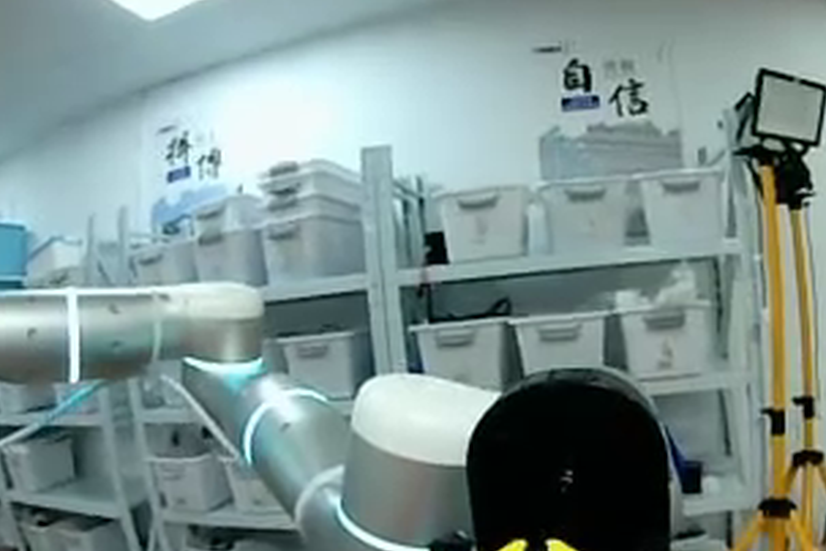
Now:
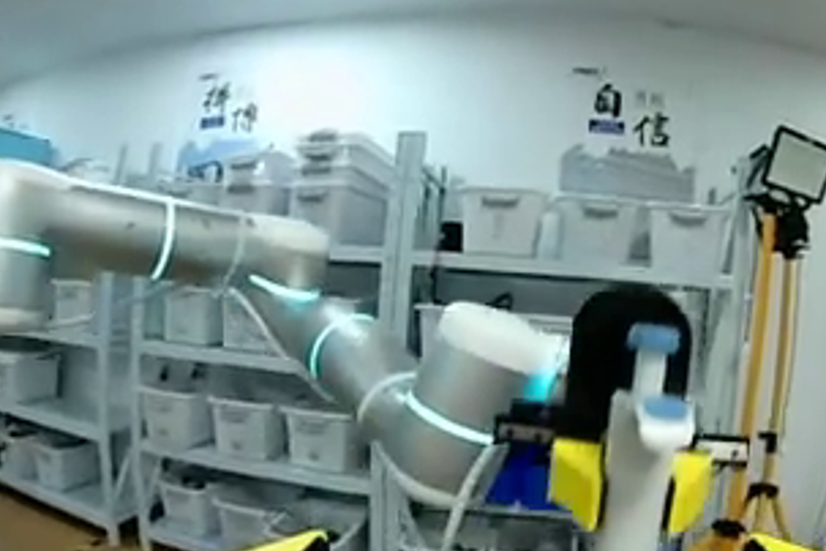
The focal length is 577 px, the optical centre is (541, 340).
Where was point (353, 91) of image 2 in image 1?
[312, 115]
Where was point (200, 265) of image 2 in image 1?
[117, 359]
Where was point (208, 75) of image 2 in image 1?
[166, 126]
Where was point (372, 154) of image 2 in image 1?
[337, 177]
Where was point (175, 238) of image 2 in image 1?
[82, 335]
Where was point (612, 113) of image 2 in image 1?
[583, 88]
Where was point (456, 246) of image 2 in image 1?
[442, 258]
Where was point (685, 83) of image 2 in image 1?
[654, 44]
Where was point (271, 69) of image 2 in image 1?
[228, 108]
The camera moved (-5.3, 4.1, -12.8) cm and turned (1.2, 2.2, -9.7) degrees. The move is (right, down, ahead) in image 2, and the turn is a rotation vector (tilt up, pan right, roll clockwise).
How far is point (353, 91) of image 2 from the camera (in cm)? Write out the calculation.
In image 1: (312, 115)
Lens distortion: too large to triangulate
Depth ≈ 245.1 cm
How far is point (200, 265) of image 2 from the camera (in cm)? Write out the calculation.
In image 1: (117, 359)
Lens distortion: too large to triangulate
Depth ≈ 59.4 cm
